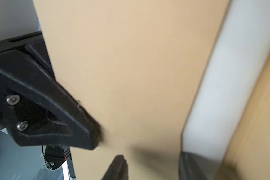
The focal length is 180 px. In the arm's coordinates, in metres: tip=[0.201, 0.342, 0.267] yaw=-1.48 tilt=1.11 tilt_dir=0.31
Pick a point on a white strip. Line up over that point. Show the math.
White strip: at (237, 58)
Spot straight below the gripper: (150, 166)
Offset right in the picture ≈ 0.049 m
Offset up in the picture ≈ 0.021 m
Picture right, in the arm's axes = (cos(yaw), sin(yaw)) = (cos(-1.48), sin(-1.48)) = (0.091, -0.996)
Picture up, in the arm's axes = (-sin(yaw), cos(yaw)) = (0.996, 0.091)
Move = offset right · picture right + offset up · picture up = 0.049 · (0.091, -0.996) + 0.021 · (0.996, 0.091) = (0.025, -0.047) m
Target = tip + move = (0.201, 0.342) + (0.025, -0.047) = (0.226, 0.295) m
Distance to move = √(0.025² + (-0.047)²) = 0.053 m
Already lined up (within 0.02 m)? 0.053 ≥ 0.02, so no
